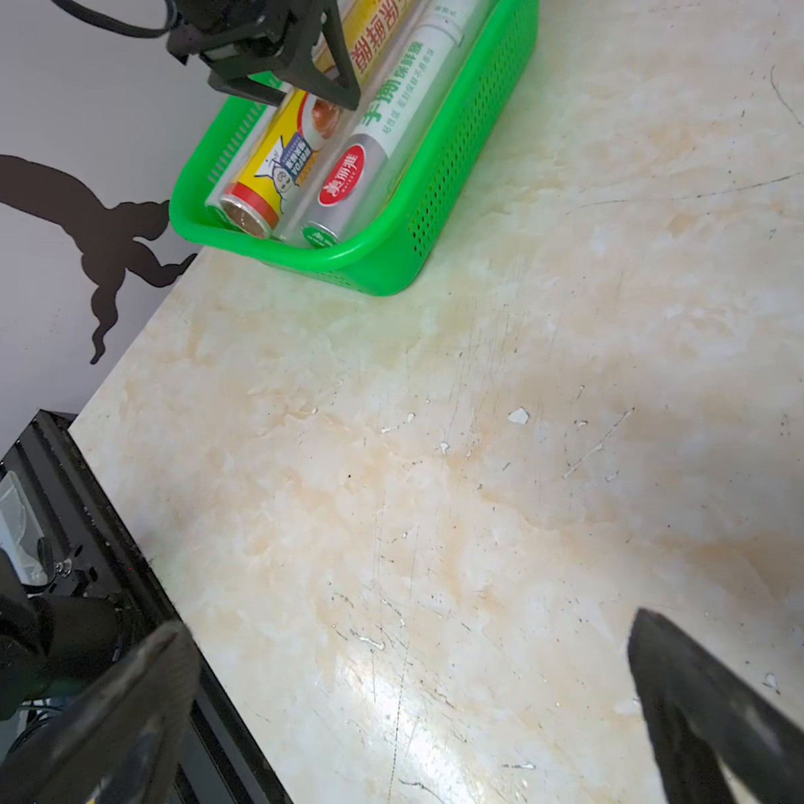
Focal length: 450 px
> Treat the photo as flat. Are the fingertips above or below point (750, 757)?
above
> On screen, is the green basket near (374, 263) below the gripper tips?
no
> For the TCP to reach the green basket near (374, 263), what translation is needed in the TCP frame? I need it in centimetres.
2.8 left / 1.7 up / 26.2 forward
